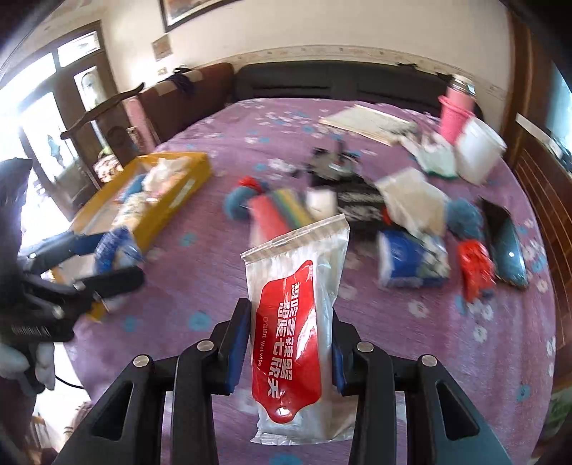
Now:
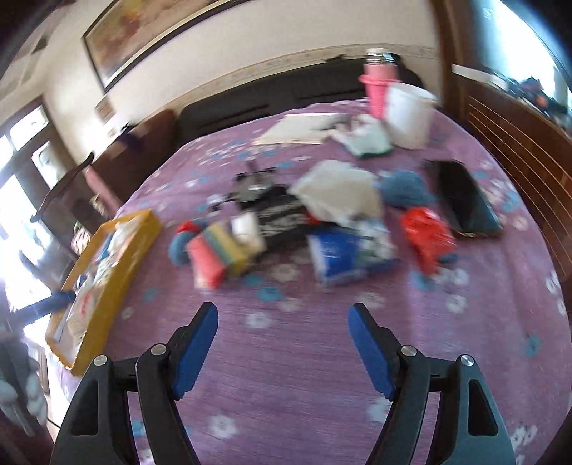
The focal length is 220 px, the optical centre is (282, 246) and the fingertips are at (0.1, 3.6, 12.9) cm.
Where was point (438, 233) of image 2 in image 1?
[486, 269]
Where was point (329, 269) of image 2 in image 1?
[394, 270]
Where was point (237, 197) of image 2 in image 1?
[315, 171]
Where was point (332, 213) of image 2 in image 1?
[407, 219]
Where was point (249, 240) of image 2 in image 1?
[324, 217]
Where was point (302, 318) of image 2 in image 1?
[356, 308]
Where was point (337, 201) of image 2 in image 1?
[413, 209]
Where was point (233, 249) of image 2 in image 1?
[304, 221]
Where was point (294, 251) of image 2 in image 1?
[360, 242]
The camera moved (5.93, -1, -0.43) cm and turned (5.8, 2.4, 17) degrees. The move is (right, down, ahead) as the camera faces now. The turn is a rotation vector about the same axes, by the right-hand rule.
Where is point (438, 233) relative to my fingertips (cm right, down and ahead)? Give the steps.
Match in image 1: (486, 269)
Lens distortion: too large to triangulate
Depth ≈ 16.3 cm
Right of the camera ≈ 14.1 cm
Down from the camera ≈ -1.2 cm
From the fingertips = (right, down, depth) - fingertips = (14.1, -1.2, 16.3) - (0.1, 3.6, 12.9) = (14.0, -4.8, 3.4) cm
Is that point where the fingertips would close? no
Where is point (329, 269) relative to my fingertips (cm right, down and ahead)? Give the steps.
Match in image 1: (394, 270)
Lens distortion: too large to triangulate
Depth ≈ 19.1 cm
Right of the camera = (x - centre x) * depth / focal length = (329 - 282) * 19.1 / 220 = 4.1 cm
Down from the camera = (y - centre y) * depth / focal length = (269 - 246) * 19.1 / 220 = 2.0 cm
From the fingertips = (right, down, depth) - fingertips = (4.1, 2.0, 19.1) - (0.1, 3.6, 12.9) = (4.0, -1.6, 6.2) cm
Is that point where the fingertips would close? no
